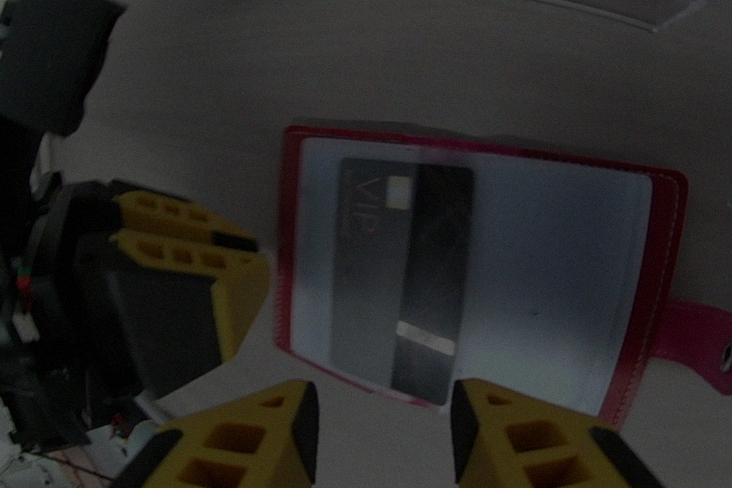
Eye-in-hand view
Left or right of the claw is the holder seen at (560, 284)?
Confirmed: right.
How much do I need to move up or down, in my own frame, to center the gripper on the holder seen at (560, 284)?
Estimate: 5 mm up.
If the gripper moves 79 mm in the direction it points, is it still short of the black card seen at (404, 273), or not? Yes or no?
No.
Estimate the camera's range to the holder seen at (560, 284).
119 mm or so.
